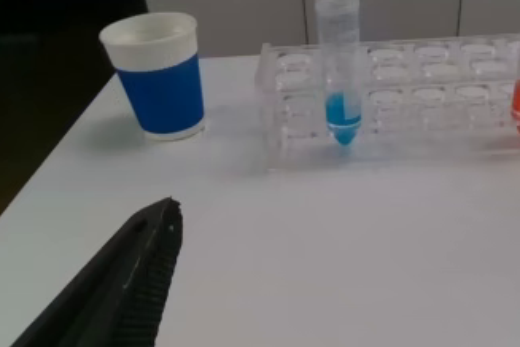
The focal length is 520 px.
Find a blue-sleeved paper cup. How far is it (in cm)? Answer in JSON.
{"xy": [150, 58], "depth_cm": 40.5}
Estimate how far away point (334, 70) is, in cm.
38.3
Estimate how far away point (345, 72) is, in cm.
38.3
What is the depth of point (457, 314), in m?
0.294
